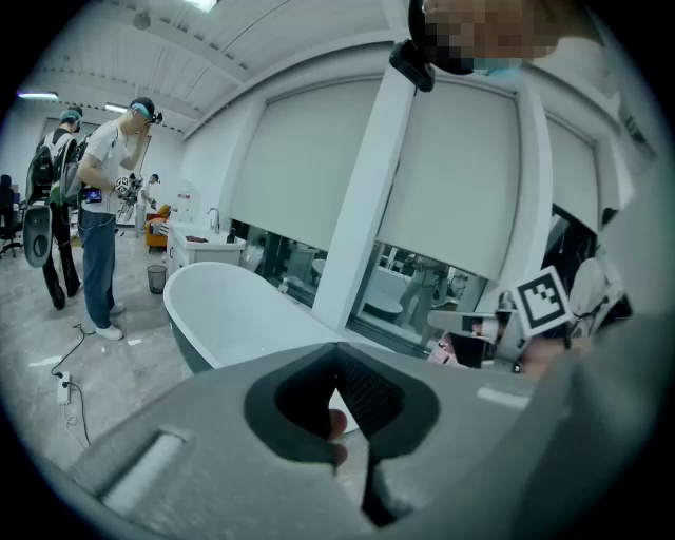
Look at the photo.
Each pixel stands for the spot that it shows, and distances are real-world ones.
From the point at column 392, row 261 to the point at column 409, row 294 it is thirty-three centimetres.
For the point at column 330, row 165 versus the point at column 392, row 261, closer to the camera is the point at column 330, row 165.
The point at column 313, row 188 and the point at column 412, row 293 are one hundred twenty-two centimetres apart.
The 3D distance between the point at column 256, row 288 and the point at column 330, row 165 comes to one hundred twelve centimetres.
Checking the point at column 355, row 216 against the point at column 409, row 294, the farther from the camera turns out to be the point at column 409, row 294.
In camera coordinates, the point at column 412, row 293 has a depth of one hundred thirty centimetres.
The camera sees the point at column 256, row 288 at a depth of one hundred thirteen centimetres.
